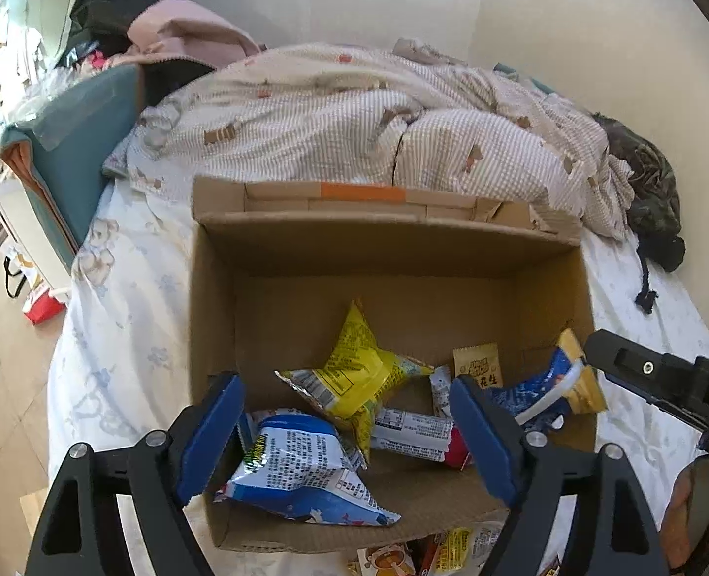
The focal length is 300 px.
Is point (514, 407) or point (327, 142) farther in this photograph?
point (327, 142)

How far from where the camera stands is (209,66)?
1.849ft

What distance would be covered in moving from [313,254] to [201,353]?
0.100 m

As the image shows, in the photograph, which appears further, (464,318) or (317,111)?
(317,111)

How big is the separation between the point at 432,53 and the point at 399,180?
96.1cm

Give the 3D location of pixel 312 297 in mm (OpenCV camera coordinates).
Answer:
(-34, 8, 246)

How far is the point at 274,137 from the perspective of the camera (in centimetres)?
43.0

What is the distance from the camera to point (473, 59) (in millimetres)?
1235

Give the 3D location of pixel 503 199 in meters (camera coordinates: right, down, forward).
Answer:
(0.206, -0.122, 0.371)

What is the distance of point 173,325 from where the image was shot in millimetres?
270

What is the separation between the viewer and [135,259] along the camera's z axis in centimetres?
31.3

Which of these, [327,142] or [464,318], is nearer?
[464,318]

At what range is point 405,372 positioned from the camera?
0.198 metres

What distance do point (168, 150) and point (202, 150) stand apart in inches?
3.13

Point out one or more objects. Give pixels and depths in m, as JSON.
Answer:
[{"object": "yellow bag", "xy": [358, 369], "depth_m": 0.183}, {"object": "cardboard box", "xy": [215, 325], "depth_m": 0.170}]

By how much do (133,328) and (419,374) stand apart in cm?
28.5

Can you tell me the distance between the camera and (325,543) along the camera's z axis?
12.2cm

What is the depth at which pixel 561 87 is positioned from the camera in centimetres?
85.0
